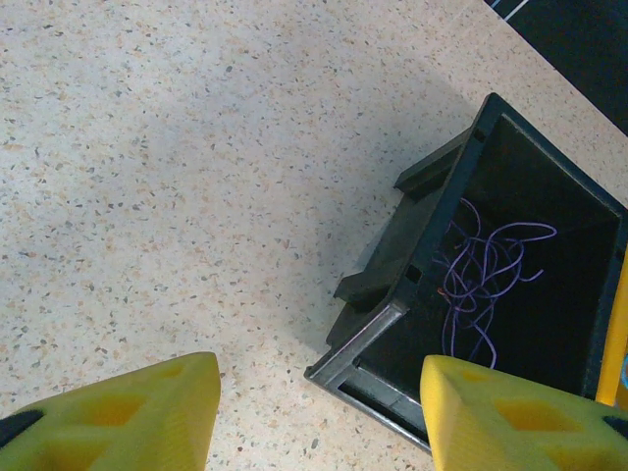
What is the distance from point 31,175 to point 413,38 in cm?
29.0

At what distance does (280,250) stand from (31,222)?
5.05 inches

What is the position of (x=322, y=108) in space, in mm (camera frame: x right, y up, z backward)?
(6, 88, -266)

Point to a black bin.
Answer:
(424, 208)

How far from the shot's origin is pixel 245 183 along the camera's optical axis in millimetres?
233

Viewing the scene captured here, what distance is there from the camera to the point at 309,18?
0.282 metres

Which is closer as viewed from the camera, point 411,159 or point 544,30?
point 411,159

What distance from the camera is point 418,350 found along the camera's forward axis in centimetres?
24.3

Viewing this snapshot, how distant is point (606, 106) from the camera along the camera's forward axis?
380mm

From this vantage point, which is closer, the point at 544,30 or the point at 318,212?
the point at 318,212

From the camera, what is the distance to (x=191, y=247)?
21.2 cm

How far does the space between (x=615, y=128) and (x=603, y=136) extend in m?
0.026

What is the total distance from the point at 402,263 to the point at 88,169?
17.1 centimetres

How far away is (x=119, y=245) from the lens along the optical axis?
20.0cm

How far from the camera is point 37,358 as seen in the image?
0.176 metres

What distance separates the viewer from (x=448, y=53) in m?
0.327

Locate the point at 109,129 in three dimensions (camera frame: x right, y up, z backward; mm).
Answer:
(-114, 59, -212)

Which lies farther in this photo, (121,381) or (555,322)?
(555,322)
